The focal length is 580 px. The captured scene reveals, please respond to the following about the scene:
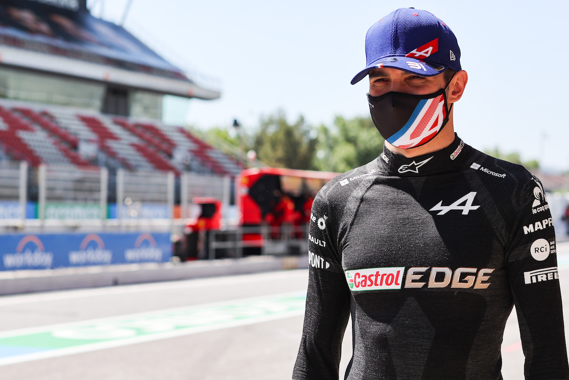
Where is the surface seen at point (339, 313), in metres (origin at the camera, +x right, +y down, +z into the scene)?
(0.18, 0.40, 1.88)

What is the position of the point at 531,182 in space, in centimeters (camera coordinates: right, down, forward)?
(68, -2, 161)

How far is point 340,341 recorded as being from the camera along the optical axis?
1913mm

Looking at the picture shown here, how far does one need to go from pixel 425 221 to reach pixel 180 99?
39.2 metres

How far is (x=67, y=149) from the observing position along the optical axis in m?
27.6

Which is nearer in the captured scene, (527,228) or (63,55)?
(527,228)

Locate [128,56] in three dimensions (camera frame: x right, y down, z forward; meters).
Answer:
(-10.05, -8.62, 37.69)

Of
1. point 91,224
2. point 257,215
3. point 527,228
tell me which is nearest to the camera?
point 527,228

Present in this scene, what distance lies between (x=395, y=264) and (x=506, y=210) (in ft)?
1.10

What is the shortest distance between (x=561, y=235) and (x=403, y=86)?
111 feet

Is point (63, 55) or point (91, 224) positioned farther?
point (63, 55)

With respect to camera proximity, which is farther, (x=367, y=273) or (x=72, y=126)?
(x=72, y=126)

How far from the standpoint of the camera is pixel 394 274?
5.44ft

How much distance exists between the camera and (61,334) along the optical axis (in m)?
8.15

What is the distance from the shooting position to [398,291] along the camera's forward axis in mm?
1651

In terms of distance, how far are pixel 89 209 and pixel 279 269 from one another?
6046 millimetres

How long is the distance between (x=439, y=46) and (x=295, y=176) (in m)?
18.3

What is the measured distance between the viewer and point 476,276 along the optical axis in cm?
159

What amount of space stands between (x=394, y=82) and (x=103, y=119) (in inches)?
1379

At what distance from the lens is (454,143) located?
1.76m

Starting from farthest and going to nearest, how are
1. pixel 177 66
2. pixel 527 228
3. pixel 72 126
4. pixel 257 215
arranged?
pixel 177 66, pixel 72 126, pixel 257 215, pixel 527 228

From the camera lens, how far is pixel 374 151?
7319cm

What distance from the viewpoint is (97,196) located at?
17078 mm
